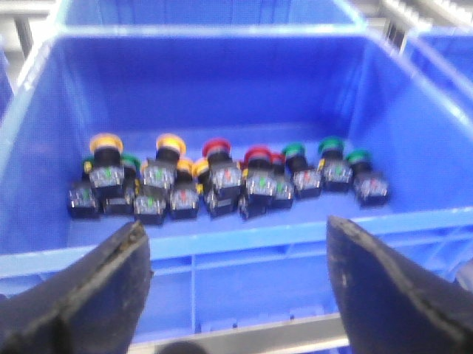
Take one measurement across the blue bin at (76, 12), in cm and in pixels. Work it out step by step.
True size ~ 42.4 cm
Edge pixels: (57, 13), (357, 13)
Size in pixels = 357 - 57 = 300 px
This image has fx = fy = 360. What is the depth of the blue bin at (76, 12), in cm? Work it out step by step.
Depth = focal length * true size / size in pixels = 360 * 42.4 / 300 = 50.9 cm
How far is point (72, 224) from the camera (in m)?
0.42
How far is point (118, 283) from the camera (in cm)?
8.9
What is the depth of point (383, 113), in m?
0.48
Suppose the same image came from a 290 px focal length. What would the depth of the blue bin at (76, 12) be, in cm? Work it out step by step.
Depth = focal length * true size / size in pixels = 290 * 42.4 / 300 = 41.0 cm
